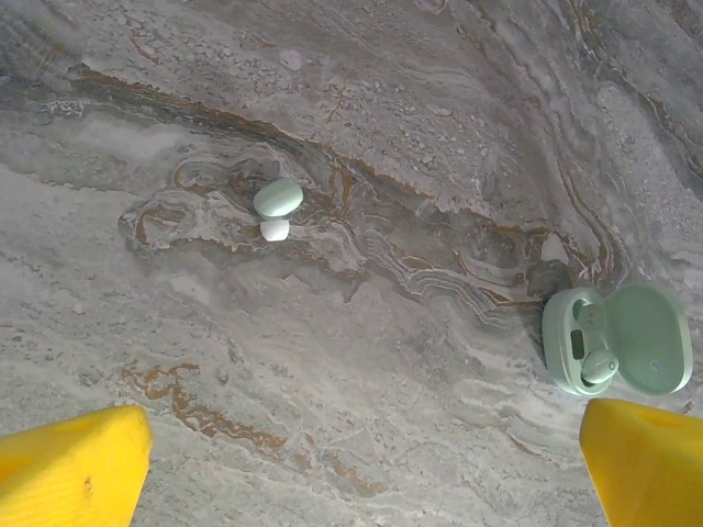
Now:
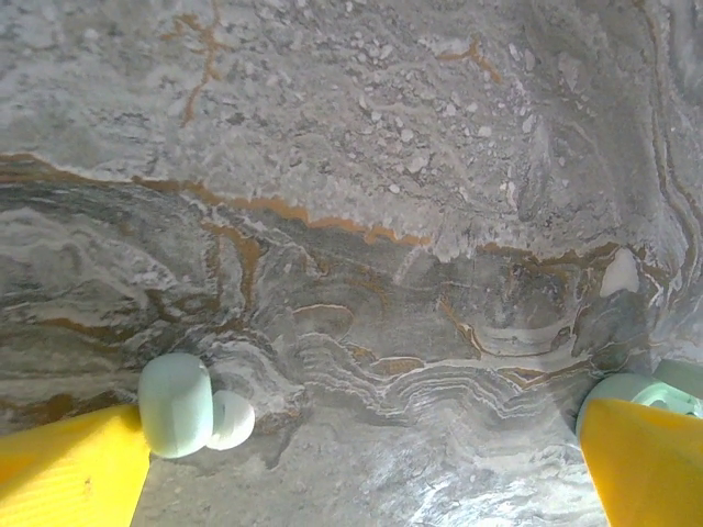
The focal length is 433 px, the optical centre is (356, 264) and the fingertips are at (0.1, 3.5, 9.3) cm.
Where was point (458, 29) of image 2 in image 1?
[445, 104]
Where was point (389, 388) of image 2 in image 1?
[412, 275]
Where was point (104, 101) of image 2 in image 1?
[300, 109]
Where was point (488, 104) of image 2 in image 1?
[461, 139]
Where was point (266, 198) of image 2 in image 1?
[357, 159]
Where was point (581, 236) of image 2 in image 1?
[523, 218]
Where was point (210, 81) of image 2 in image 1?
[339, 108]
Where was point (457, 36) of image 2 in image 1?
[444, 107]
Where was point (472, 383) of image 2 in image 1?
[462, 290]
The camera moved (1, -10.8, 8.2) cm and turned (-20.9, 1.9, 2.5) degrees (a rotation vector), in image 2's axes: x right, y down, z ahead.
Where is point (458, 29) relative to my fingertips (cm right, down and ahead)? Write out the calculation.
Same point in image 1: (445, 104)
Lens distortion: small
Without the rotation = (445, 104) rotated by (20.9, -1.9, -2.5) degrees = (437, -117)
Parallax in y = -117 - 29 = -146 px
Pixels from centre = -117 - 264 = -381 px
Depth = (focal length · move down - pixels from centre · move ahead) / parallax = (433 · (-10.8) - (-381) · 8.2) / (-146) = (-4676.4 - (-3124.2)) / (-146) = -1552.2 / (-146) = 10.6 cm
Right of the camera = (x - centre x) · depth / focal length = (458 - 356) · 10.6 / 433 = 2.5 cm
Down from the camera = (y - centre y) · depth / focal length = (29 - 264) · 10.6 / 433 = -5.8 cm
Offset = (right, down, depth) - fingertips = (2.5, -5.8, 10.6) - (0.1, 3.5, 9.3) = (2.4, -9.3, 1.3) cm
Between the fingers? no
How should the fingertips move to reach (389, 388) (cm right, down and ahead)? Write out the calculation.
Same point in image 1: (412, 275)
Lens distortion: small
Without the rotation = (412, 275) rotated by (20.9, -1.9, -2.5) degrees = (397, 109)
Parallax in y = 109 - 388 = -279 px
Pixels from centre = 109 - 264 = -155 px
Depth = (focal length · move down - pixels from centre · move ahead) / parallax = (433 · (-10.8) - (-155) · 8.2) / (-279) = (-4676.4 - (-1271)) / (-279) = -3405.4 / (-279) = 12.2 cm
Right of the camera = (x - centre x) · depth / focal length = (389 - 356) · 12.2 / 433 = 0.9 cm
Down from the camera = (y - centre y) · depth / focal length = (388 - 264) · 12.2 / 433 = 3.5 cm
Offset = (right, down, depth) - fingertips = (0.9, 3.5, 12.2) - (0.1, 3.5, 9.3) = (0.8, 0.0, 2.9) cm
Between the fingers? no
